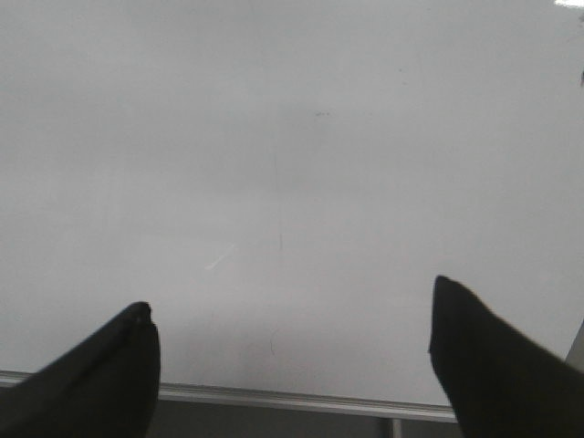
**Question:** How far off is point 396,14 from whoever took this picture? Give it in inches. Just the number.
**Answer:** 10.2

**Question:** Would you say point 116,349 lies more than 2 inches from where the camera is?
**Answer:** yes

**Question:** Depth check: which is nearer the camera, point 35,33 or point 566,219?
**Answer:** point 35,33

